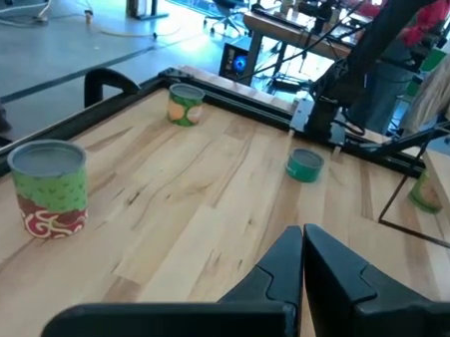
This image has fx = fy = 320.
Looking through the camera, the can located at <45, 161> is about 0.324 m away.
